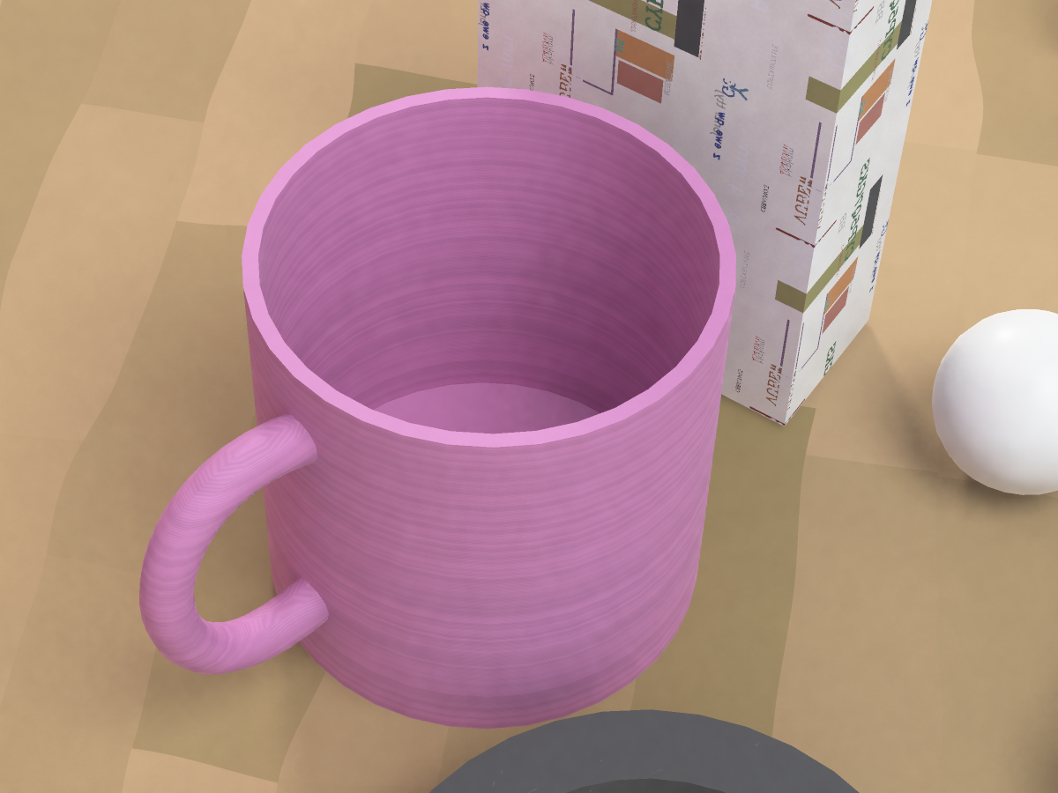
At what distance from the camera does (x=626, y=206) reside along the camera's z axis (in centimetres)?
47.6

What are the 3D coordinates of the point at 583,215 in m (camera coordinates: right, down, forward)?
(0.011, -0.037, 0.485)

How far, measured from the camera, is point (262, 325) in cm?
42.7

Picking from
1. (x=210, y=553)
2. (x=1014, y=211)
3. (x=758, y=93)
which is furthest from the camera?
(x=1014, y=211)

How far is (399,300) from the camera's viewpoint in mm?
505

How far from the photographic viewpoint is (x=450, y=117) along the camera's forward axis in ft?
1.541

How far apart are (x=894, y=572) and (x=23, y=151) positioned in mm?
235

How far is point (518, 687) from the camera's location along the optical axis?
468 millimetres

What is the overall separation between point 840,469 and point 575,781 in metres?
0.114

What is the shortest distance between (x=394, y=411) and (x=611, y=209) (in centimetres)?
7.8

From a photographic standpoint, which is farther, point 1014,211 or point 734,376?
point 1014,211

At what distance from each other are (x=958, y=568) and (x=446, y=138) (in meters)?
0.143

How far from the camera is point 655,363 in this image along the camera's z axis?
0.499 m

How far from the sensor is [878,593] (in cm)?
50.3

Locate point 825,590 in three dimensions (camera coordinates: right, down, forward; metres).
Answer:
(0.062, 0.041, 0.503)

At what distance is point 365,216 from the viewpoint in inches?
18.90

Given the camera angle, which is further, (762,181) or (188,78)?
(188,78)
